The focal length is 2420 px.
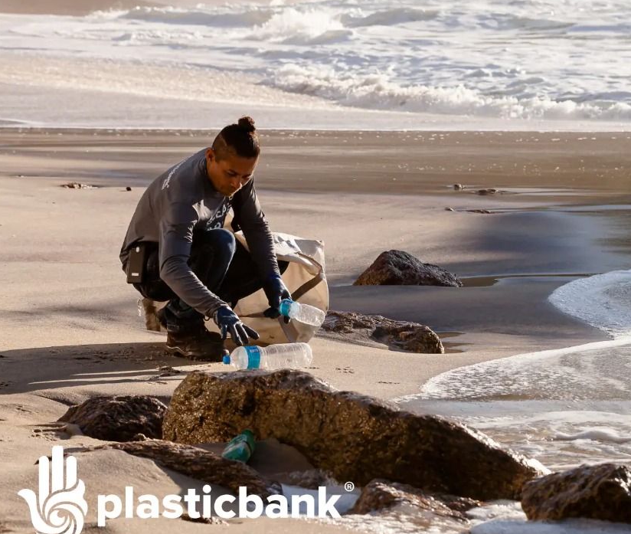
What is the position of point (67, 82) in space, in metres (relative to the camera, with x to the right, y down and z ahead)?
(-5.44, -4.06, 53.19)

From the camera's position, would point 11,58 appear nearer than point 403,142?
No

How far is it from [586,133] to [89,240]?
21572 mm

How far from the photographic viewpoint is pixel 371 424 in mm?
7316

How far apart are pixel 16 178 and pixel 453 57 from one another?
3688 centimetres

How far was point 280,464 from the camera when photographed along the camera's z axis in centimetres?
756

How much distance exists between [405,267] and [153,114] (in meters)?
28.4

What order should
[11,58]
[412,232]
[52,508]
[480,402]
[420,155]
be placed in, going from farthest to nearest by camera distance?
[11,58], [420,155], [412,232], [480,402], [52,508]

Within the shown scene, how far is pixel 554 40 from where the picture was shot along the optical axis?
6410 cm

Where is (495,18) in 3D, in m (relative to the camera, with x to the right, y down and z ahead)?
(5.44, -7.49, 72.87)

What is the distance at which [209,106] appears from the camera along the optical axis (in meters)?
45.8

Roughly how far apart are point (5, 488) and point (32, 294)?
22.2ft

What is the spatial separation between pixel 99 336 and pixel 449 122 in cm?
3157

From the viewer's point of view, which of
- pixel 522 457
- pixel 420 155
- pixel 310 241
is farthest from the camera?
pixel 420 155

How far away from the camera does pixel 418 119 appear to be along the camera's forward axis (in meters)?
44.4

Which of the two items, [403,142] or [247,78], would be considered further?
[247,78]

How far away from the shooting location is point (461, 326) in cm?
1299

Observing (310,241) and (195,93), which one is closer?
(310,241)

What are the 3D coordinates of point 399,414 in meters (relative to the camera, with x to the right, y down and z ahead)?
(0.25, 0.45, 7.31)

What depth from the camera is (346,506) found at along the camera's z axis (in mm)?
6987

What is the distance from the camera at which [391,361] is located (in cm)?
1090

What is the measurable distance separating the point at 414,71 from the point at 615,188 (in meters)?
32.6

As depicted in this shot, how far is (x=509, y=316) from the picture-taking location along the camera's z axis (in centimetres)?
1329
